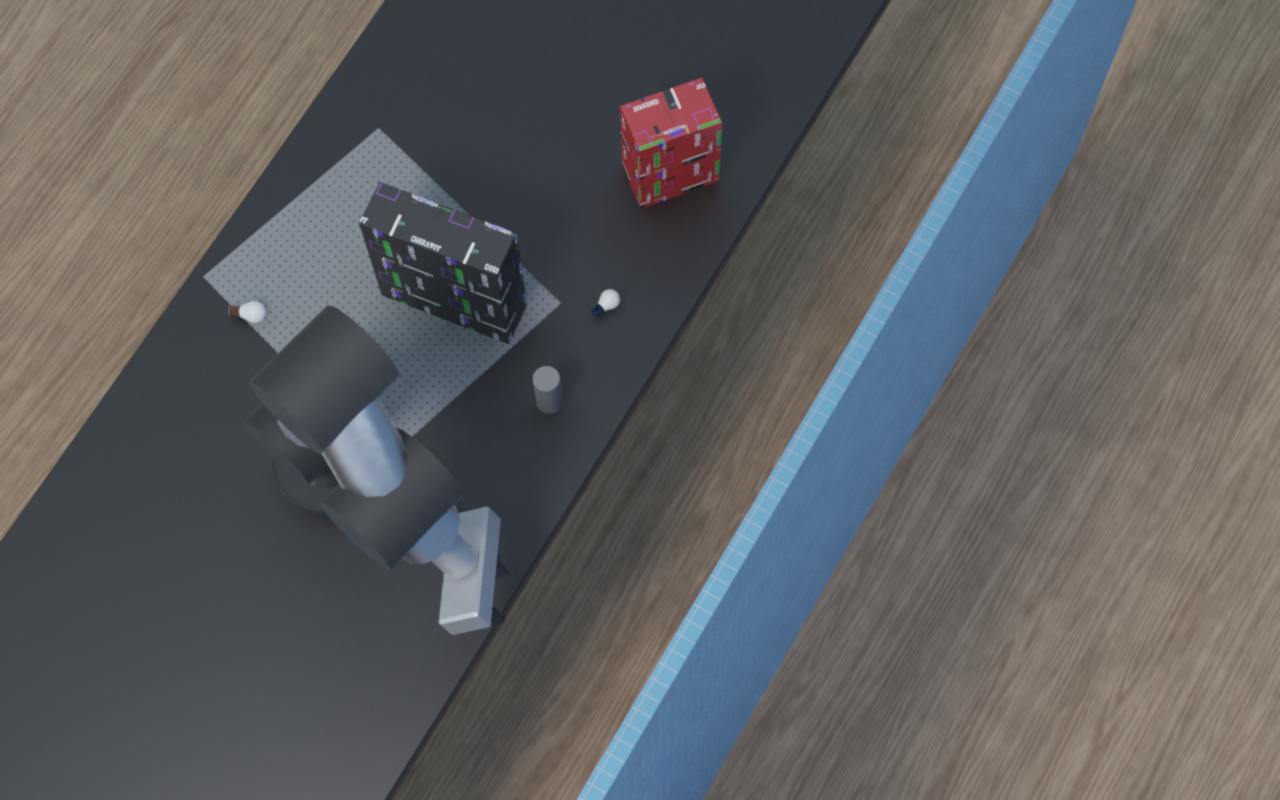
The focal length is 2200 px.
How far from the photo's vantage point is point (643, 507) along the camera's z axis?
3.227 metres

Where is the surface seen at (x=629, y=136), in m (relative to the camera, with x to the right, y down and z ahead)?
(-0.012, -0.309, 2.582)

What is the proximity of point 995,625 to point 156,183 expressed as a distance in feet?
4.736

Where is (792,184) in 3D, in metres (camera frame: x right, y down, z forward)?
(0.236, -0.333, 3.400)

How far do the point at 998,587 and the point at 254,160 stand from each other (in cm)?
131.2

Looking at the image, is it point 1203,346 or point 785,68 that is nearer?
point 785,68

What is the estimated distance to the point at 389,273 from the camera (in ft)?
8.457

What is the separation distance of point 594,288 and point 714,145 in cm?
22.6

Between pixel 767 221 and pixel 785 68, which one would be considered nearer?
pixel 785 68

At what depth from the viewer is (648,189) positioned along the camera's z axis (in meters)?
2.656

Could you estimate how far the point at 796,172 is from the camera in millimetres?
3407

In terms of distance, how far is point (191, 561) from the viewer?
2555 millimetres

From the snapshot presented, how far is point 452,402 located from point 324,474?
0.648 feet

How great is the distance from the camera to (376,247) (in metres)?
2.514

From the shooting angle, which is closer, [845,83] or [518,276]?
[518,276]

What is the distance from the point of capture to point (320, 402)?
6.935 feet

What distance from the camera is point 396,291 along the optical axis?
8.619 feet
